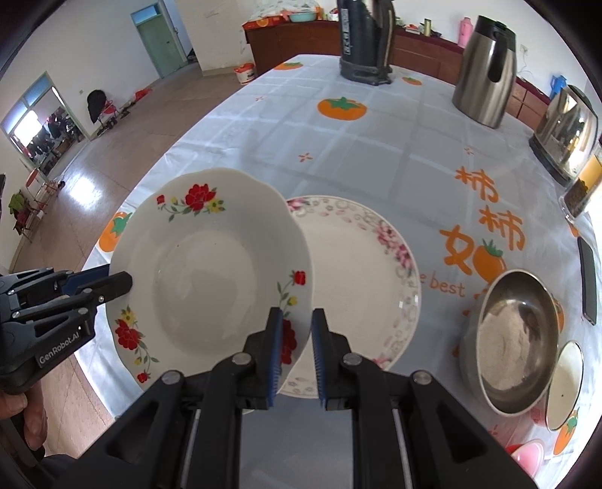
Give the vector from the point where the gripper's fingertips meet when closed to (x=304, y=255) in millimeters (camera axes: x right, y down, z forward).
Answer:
(4, -38, -2)

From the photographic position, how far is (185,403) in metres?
0.062

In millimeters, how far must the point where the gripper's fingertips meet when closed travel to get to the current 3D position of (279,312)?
18

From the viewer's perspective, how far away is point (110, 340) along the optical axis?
0.220 meters

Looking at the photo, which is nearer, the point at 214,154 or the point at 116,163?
the point at 214,154

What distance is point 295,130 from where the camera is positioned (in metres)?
0.327

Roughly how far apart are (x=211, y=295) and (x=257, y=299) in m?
0.037

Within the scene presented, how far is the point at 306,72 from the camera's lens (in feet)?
1.480

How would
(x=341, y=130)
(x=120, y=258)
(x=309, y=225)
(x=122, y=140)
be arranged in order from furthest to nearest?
(x=122, y=140) → (x=341, y=130) → (x=309, y=225) → (x=120, y=258)

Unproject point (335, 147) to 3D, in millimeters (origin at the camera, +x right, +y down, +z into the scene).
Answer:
(59, -156, 297)

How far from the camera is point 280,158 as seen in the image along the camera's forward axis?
300 millimetres

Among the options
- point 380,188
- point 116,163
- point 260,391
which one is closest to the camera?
point 260,391

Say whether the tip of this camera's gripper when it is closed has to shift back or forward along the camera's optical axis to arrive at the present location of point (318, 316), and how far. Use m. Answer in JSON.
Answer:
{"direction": "back", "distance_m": 0.019}

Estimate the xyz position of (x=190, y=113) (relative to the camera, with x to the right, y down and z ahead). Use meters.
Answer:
(-1.245, -1.726, 2.160)

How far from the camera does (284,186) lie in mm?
276

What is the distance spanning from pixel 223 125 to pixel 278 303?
1.268ft

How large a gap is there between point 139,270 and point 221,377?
0.149 m

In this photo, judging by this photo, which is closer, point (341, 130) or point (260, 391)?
point (260, 391)

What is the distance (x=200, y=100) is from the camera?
2.303 metres

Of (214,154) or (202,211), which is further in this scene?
(214,154)

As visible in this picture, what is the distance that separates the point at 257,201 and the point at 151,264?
10.9cm

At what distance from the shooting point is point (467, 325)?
14.8cm

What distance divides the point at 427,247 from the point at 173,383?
0.244m

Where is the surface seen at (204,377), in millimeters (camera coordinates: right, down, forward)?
(-33, 44, 72)

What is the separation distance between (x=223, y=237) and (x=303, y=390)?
0.128m

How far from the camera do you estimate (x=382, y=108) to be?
13.25 inches

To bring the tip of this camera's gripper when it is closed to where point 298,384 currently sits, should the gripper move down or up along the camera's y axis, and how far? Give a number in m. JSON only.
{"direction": "down", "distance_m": 0.060}
